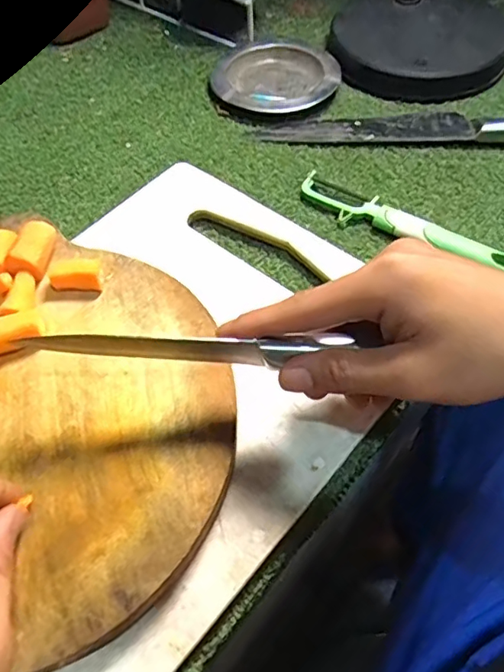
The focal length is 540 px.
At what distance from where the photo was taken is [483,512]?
51.4 centimetres

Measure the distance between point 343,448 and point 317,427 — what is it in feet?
0.058

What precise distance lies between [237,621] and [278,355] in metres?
0.124

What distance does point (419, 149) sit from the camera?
439 mm

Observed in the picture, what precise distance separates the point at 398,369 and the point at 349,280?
0.041m

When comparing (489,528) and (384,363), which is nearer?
(384,363)

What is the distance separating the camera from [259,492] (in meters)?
0.270

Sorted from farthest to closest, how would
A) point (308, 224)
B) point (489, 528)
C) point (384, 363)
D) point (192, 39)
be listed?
point (192, 39)
point (489, 528)
point (308, 224)
point (384, 363)

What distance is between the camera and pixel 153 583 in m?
0.231

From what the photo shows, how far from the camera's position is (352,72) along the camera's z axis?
0.492 m

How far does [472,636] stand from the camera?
1.453 feet

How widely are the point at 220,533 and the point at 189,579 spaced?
0.024m

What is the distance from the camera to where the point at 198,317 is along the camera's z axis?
0.311m

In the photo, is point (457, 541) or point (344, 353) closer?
point (344, 353)

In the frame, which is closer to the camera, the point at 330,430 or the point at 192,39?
the point at 330,430

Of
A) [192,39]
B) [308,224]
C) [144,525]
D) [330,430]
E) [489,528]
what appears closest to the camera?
[144,525]

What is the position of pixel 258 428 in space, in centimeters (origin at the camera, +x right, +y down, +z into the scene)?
(0.4, 5.0, 28.9)

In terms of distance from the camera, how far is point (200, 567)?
25.2 cm

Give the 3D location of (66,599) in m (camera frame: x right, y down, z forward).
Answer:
(-0.079, 0.112, 0.229)

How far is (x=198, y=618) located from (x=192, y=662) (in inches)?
0.73

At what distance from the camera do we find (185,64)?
528 millimetres

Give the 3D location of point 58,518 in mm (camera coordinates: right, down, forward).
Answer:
(-89, 84, 248)

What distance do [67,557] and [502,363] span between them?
0.660ft
